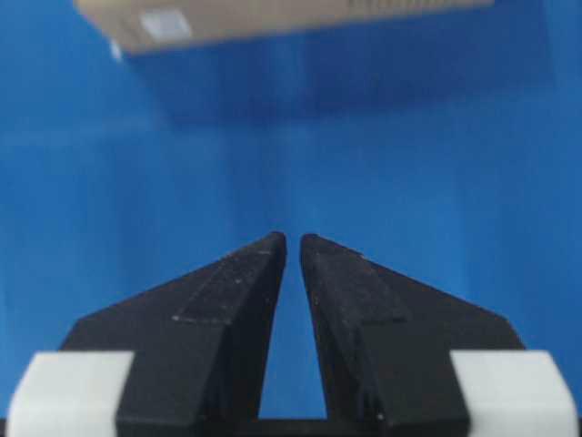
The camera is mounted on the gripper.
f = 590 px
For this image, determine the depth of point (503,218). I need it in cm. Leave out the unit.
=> 31.3
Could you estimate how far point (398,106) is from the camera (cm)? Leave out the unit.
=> 31.4
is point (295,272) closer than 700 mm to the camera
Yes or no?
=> Yes.
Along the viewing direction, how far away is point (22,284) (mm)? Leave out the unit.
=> 329
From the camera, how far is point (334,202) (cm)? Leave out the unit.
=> 31.8
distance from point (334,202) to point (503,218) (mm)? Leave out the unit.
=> 90
